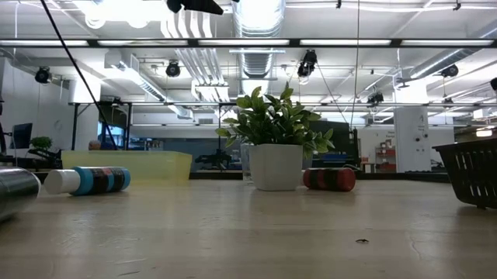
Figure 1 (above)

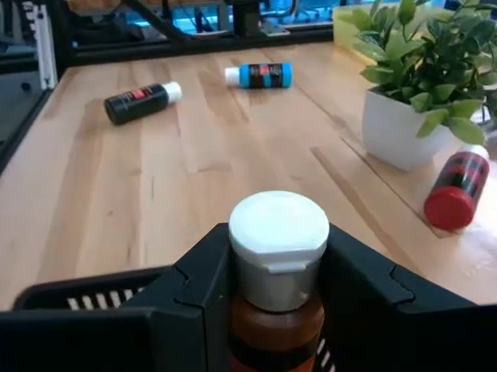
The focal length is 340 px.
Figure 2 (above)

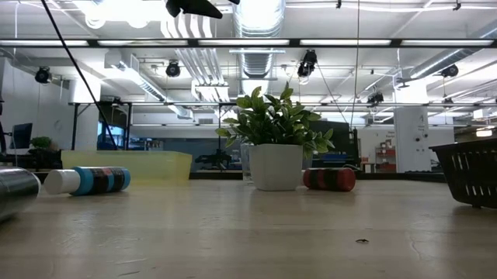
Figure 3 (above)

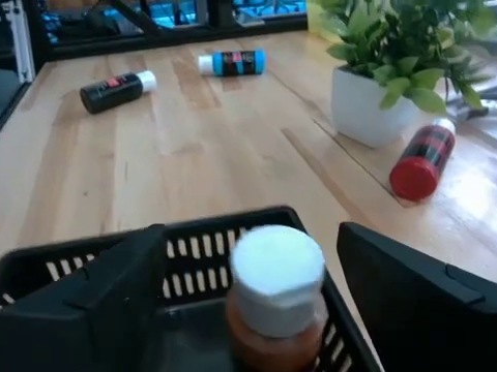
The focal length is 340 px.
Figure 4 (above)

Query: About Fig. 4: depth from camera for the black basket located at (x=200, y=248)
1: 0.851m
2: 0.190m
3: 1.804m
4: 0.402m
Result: 2
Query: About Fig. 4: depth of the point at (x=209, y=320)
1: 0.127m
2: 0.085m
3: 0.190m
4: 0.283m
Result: 3
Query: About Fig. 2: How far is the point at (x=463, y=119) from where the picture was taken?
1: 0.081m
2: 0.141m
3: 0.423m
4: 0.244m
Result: 4
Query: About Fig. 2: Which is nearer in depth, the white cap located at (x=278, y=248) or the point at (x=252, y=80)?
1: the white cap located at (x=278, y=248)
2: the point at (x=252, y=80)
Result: 1
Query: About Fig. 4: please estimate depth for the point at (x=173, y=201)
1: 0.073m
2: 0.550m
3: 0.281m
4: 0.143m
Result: 3
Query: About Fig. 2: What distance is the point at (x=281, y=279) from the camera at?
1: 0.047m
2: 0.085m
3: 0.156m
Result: 2
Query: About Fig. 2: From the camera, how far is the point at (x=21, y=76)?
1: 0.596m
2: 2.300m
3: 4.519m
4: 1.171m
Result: 1
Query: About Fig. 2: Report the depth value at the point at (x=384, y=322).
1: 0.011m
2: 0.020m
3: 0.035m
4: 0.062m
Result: 4
